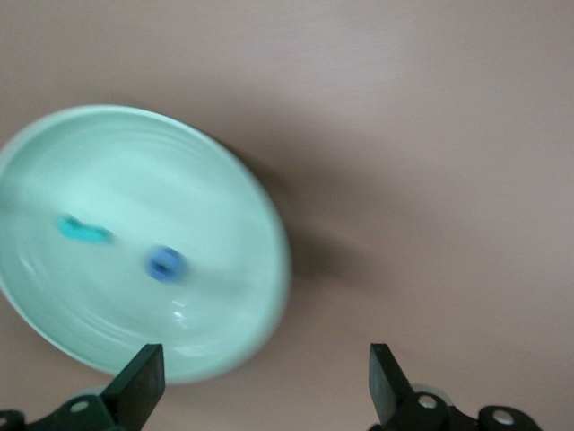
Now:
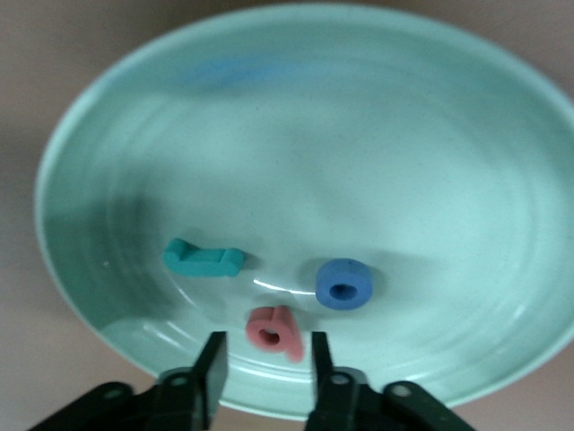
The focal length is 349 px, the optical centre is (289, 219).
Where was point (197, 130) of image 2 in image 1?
[97, 153]
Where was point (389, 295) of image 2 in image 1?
[192, 279]
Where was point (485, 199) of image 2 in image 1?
[238, 222]
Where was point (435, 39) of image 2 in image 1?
[198, 135]
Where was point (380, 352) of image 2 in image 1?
[185, 326]
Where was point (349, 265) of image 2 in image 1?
[168, 251]
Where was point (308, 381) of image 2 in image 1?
[132, 344]
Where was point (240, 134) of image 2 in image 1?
[119, 160]
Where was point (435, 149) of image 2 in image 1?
[212, 189]
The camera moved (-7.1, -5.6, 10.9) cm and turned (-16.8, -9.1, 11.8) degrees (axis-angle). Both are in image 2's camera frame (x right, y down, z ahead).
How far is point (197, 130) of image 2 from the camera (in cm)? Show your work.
Same point in image 1: (97, 153)
Lens distortion: small
Corrected for the turn = (97, 153) rotated by (16.8, 9.1, -11.8) degrees = (132, 85)
Parallax in x = 132 - 197 = -65 px
Pixels from centre = 132 - 289 = -157 px
Depth = (focal length · move right - pixels from centre · move ahead) / parallax = (349 · (-7.1) - (-157) · 10.9) / (-65) = (-2477.9 - (-1711.3)) / (-65) = -766.6 / (-65) = 11.8 cm
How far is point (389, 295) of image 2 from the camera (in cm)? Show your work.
Same point in image 1: (192, 279)
Lens distortion: small
Corrected for the turn = (192, 279) rotated by (16.8, 9.1, -11.8) degrees = (254, 188)
Parallax in x = 254 - 389 = -135 px
Pixels from centre = 254 - 289 = -35 px
Depth = (focal length · move right - pixels from centre · move ahead) / parallax = (349 · (-7.1) - (-35) · 10.9) / (-135) = (-2477.9 - (-381.5)) / (-135) = -2096.4 / (-135) = 15.5 cm
